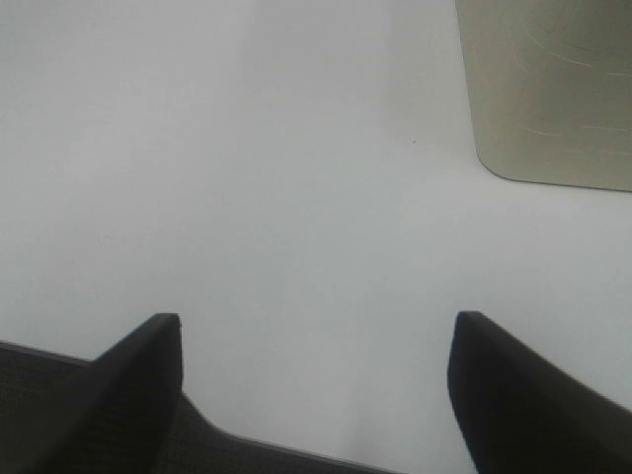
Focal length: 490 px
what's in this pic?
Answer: A mostly empty white surface seen from above, with part of a beige round-cornered object at the top right and two dark gripper fingers at the bottom.
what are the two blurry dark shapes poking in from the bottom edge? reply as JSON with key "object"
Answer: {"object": "gripper fingers"}
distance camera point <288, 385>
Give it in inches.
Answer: 12.6 in
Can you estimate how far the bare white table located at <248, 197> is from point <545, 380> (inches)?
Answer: 13.0 in
